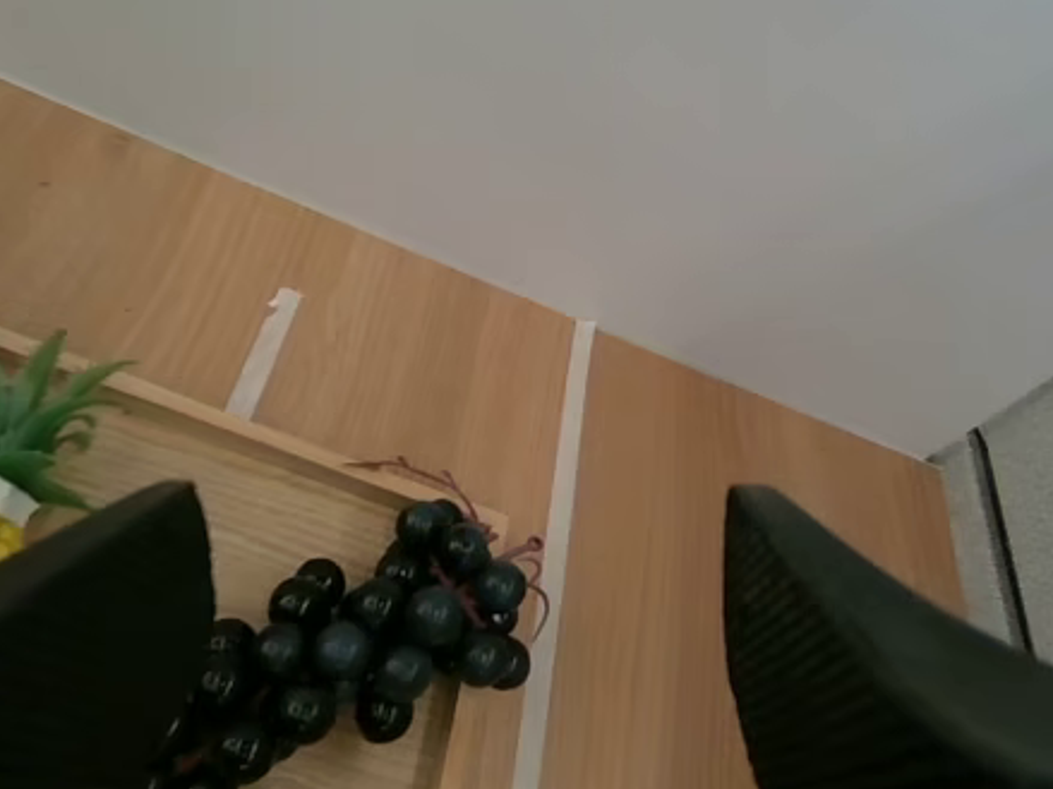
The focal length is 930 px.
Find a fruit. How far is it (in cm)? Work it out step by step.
Location: (404, 672)
Endpoints: (381, 696), (425, 652)
Span in the image = √((425 − 381)² + (696 − 652)²) = 62 px
Physical span ≈ 2.2 cm
Depth = focal length × physical span / span in the image = 930 × 2.2 / 62 = 33.0 cm
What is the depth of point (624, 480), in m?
0.504
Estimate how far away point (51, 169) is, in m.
0.459
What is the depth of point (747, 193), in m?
0.480
